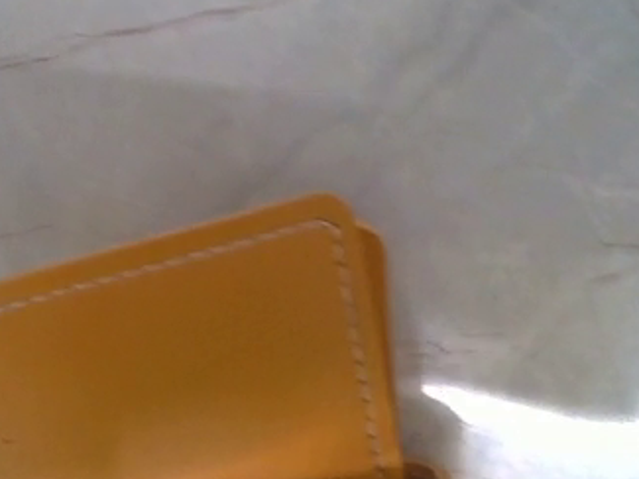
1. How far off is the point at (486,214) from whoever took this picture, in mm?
Approx. 111 millimetres.
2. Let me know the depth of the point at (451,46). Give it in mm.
Approx. 106 millimetres.
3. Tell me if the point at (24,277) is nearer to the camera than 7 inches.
Yes.
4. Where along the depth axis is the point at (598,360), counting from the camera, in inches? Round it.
Approx. 4 inches.
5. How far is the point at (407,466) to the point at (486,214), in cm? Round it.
Approx. 4 centimetres.
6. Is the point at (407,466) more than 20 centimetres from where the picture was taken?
No.
